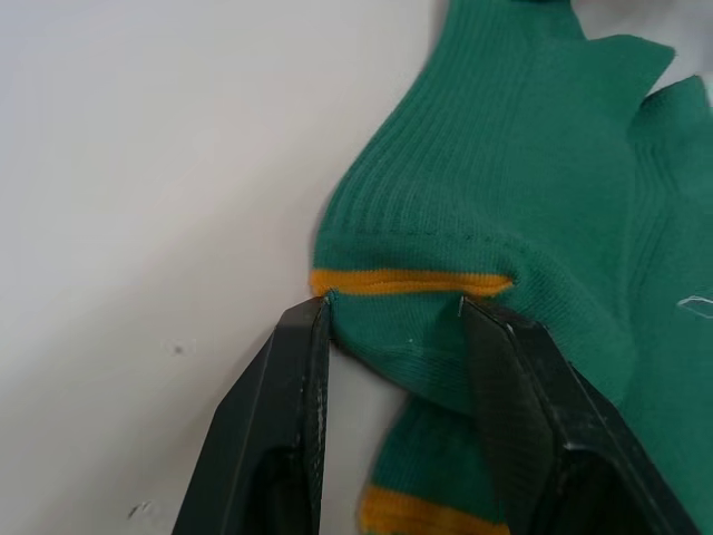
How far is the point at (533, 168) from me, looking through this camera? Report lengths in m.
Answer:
Somewhere near 0.126 m.
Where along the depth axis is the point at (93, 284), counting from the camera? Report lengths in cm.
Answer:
Its depth is about 8.9 cm.
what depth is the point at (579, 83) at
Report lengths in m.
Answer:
Depth: 0.149 m.
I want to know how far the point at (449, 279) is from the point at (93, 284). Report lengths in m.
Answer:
Roughly 0.075 m.
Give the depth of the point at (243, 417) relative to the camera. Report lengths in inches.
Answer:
I'd estimate 2.5 in.
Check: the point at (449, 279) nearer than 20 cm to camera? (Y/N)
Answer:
Y
